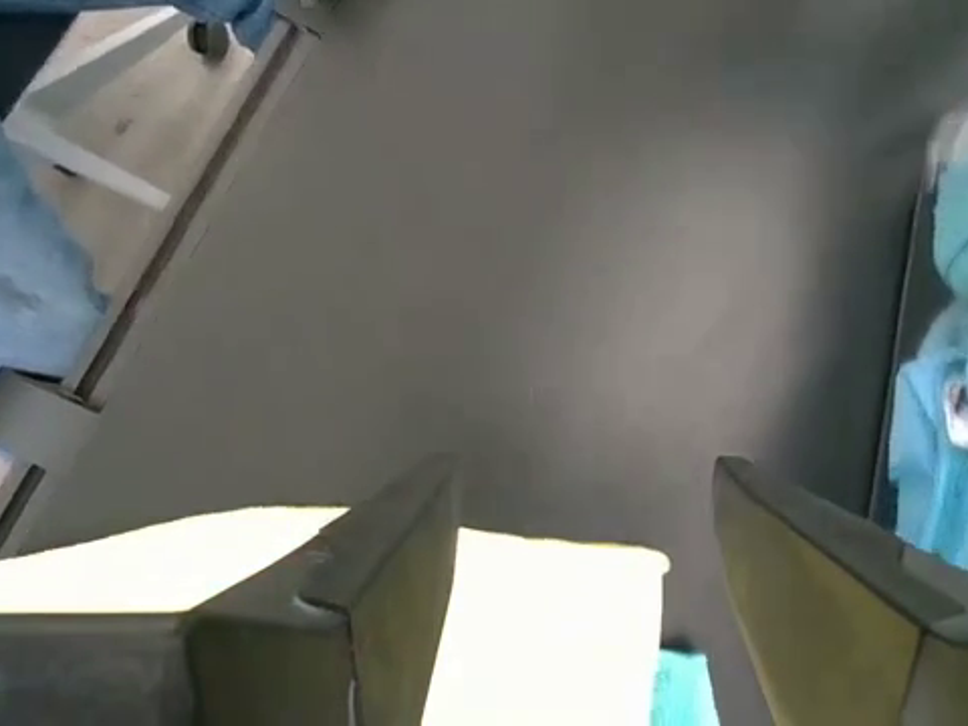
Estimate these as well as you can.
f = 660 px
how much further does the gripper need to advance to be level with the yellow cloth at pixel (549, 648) 3 inches.
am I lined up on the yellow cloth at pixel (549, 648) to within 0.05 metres Nope.
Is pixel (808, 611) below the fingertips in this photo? Yep.
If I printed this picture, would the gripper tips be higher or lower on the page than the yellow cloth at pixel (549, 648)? Higher.
